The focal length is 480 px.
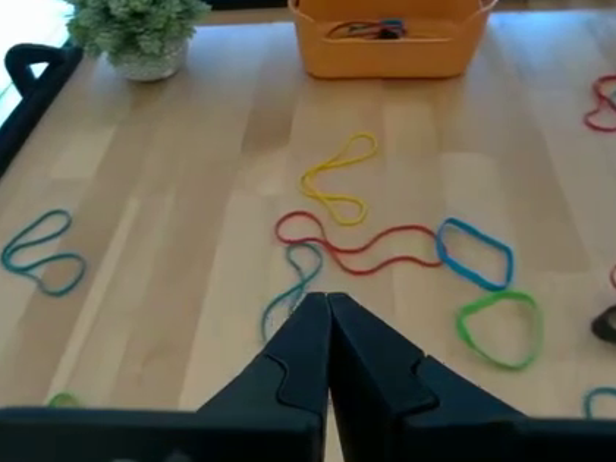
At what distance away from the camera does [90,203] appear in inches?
16.71

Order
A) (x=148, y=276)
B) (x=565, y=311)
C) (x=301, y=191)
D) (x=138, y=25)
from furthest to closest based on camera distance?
(x=138, y=25) > (x=301, y=191) > (x=148, y=276) > (x=565, y=311)

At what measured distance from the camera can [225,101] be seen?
1.691ft

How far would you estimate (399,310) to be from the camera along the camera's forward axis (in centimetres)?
34.1

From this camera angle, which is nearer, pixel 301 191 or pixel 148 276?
pixel 148 276

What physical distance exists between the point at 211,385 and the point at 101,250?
0.160 m

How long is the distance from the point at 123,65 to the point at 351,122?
0.252 m

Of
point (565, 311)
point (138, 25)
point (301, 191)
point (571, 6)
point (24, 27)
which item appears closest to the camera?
point (565, 311)

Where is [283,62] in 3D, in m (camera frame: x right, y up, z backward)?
(-0.030, 0.199, -0.560)

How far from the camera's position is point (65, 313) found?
348 mm

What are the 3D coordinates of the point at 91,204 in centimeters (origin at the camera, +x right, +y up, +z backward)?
(-20.0, 2.4, -42.3)

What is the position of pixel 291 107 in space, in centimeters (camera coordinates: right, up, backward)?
(-1.9, 13.0, -50.1)

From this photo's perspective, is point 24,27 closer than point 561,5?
No

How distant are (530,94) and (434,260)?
241 mm

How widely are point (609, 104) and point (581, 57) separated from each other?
85mm

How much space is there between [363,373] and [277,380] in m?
0.017

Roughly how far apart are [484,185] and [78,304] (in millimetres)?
346

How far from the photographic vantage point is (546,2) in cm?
61.6

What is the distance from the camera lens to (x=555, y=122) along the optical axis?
18.30 inches

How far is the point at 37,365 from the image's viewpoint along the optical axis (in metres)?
0.321

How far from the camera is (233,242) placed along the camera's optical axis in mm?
386

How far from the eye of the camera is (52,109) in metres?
0.524

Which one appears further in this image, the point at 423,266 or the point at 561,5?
the point at 561,5
